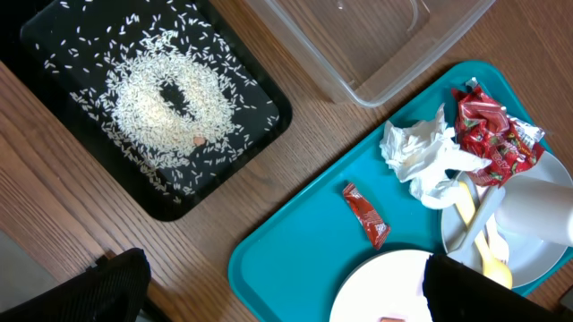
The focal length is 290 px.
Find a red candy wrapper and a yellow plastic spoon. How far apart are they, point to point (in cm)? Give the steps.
Red candy wrapper: pixel (377, 229), depth ≈ 34.8 cm
Yellow plastic spoon: pixel (496, 269), depth ≈ 36.0 cm
Offset in the image plane ≈ 16.3 cm
Depth offset = 36.0 − 34.8 = 1.2 cm
Distance = √(offset in the image plane² + depth offset²) = √(16.3² + 1.2²) = 16.3 cm
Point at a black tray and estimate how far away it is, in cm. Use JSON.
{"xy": [52, 86], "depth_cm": 30.8}
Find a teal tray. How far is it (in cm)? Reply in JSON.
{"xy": [295, 259], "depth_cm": 35.8}
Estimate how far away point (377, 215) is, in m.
0.345
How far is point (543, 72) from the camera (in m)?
0.369
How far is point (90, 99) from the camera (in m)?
0.314
